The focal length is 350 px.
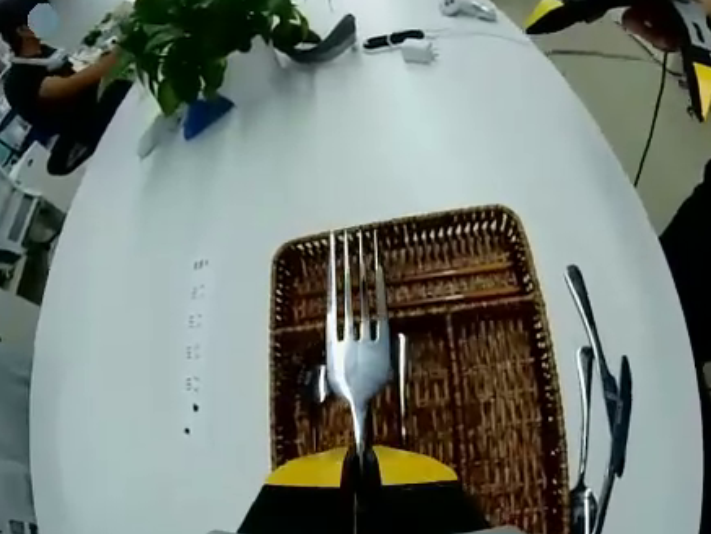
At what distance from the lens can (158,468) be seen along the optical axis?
339 mm

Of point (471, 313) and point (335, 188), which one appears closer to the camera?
point (471, 313)

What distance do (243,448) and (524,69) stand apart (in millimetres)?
684

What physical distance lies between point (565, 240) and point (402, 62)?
41.2cm

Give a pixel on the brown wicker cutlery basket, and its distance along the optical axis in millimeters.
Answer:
(275,376), 303 millimeters

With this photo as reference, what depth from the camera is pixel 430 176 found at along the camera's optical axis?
0.406 metres

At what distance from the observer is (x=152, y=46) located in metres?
0.351

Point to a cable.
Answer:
(378, 43)

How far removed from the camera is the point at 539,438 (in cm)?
25.2

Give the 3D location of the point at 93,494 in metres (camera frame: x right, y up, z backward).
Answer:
(-0.434, -0.357, -0.345)

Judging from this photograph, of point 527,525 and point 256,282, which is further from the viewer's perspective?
point 256,282

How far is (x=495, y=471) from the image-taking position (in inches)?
9.87

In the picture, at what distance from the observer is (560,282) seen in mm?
311

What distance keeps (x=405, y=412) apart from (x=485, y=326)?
0.111m

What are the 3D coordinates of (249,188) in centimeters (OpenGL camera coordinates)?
(-15.5, 11.9, -48.5)

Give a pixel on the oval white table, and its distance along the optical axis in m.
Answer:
(119, 376), 0.418 m

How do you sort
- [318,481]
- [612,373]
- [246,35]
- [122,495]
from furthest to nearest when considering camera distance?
[246,35] → [122,495] → [612,373] → [318,481]

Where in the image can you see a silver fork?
(365, 334)

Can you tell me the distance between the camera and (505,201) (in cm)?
36.7

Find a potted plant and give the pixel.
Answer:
(210, 20)

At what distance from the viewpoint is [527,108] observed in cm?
41.8

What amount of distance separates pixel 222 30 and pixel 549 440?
25.39 inches
